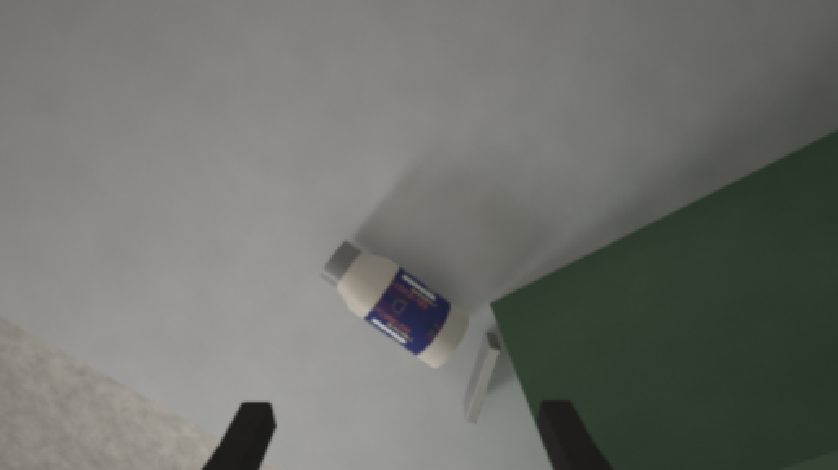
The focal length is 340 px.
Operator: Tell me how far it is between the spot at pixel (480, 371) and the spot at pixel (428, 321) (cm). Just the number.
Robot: 6.1
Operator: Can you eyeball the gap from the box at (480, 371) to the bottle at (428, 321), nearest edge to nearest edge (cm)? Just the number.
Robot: 2.4
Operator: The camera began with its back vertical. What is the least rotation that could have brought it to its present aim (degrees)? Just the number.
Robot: 79
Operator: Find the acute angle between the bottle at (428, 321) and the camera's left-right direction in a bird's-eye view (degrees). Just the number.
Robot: 36
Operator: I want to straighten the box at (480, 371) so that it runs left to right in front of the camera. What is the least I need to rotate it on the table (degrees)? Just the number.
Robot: 77
